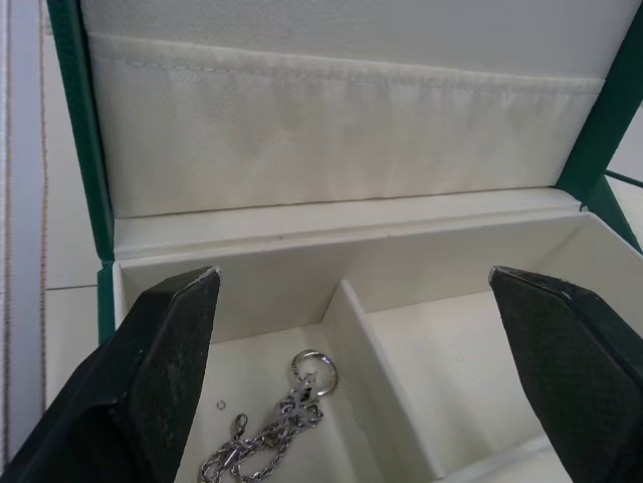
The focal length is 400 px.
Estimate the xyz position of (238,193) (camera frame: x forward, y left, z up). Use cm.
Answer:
(13.9, 2.9, 1.7)

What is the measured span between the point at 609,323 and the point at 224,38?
11.7 centimetres

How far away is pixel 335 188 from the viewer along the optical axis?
0.15 meters

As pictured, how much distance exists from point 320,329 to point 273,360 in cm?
2.5

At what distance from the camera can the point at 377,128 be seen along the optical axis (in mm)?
149

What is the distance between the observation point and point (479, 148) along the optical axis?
0.572ft

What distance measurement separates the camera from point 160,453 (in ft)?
0.21

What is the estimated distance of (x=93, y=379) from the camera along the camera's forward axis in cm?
5.7

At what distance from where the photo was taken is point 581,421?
6.8 centimetres

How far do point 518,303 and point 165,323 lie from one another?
0.241ft

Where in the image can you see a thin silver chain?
[271,432]

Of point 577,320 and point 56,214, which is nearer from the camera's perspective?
point 577,320

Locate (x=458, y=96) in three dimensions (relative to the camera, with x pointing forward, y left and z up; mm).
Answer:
(156, -54, 57)

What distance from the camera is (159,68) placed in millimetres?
112

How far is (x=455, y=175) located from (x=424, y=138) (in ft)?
0.09

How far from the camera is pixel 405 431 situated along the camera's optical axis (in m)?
0.12

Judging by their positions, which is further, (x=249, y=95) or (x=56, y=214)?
(x=56, y=214)

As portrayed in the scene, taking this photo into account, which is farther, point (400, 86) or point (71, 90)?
point (400, 86)
